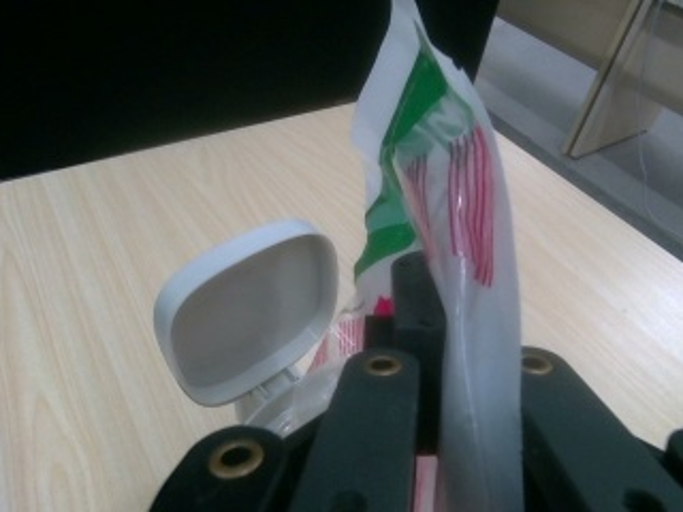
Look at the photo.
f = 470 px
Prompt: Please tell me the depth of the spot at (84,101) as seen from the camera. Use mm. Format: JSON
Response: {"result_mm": 690}

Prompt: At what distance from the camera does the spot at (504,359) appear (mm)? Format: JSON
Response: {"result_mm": 67}

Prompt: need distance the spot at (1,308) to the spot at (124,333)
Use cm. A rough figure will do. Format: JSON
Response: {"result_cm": 9}

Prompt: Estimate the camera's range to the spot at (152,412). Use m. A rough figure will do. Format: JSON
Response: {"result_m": 0.31}

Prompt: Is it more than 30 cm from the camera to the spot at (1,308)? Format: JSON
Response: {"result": true}

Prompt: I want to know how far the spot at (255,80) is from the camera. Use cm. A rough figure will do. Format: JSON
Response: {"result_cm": 80}

